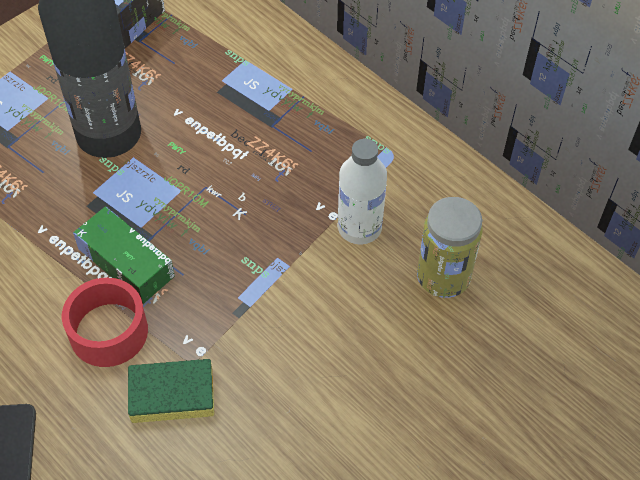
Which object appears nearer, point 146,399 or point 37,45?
point 146,399

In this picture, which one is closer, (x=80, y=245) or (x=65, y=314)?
(x=65, y=314)

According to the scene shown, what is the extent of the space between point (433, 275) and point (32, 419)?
1.593 ft

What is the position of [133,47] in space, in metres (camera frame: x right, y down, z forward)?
(-0.266, -0.274, 1.501)

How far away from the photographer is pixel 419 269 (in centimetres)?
126.6

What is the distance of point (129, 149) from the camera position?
1.398 m

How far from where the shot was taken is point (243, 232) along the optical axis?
1327mm

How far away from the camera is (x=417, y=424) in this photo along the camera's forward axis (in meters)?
1.186

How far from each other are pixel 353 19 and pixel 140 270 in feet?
2.470

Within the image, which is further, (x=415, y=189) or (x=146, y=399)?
(x=415, y=189)

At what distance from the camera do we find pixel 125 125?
1.359 m

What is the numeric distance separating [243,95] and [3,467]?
0.592 meters

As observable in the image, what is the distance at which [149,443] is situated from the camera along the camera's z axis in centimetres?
117.1

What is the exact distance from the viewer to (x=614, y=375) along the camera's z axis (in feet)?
4.006

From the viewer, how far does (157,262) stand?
125.5 centimetres

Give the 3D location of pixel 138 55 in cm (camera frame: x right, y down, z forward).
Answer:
(-25.7, -26.1, 149.3)

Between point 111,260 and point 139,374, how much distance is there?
0.495ft
